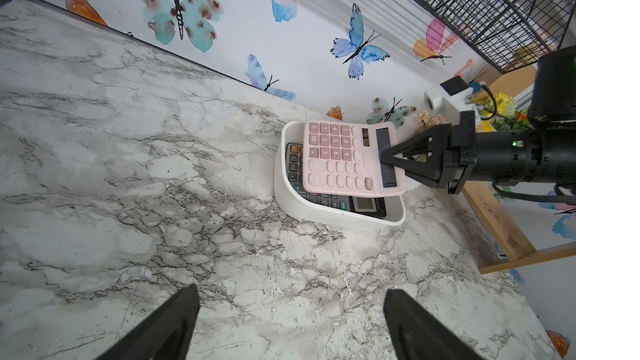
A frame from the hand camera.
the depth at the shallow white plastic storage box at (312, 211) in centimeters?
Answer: 29.3
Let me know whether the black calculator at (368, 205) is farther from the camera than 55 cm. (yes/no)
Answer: No.
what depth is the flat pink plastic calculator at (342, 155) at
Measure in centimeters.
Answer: 29.2
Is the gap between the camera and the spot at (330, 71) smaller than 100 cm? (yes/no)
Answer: Yes.
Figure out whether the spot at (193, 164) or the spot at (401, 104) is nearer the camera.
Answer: spot at (193, 164)
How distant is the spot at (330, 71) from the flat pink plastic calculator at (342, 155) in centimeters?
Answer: 29.5
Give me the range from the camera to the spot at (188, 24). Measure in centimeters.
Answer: 39.2
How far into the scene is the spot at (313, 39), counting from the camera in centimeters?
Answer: 43.7
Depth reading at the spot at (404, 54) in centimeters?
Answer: 48.4
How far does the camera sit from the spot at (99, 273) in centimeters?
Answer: 19.9
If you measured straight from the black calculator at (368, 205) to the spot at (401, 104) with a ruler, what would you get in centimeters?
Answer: 40.2
